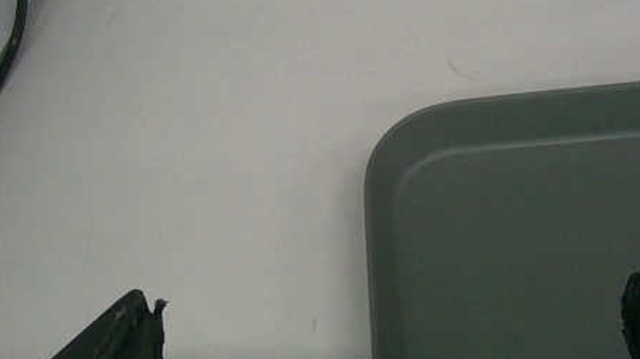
Quick sanity check: is the tray at pixel (514, 207) closer than 0.23 metres to the end effector tips? (Y/N)
Y.
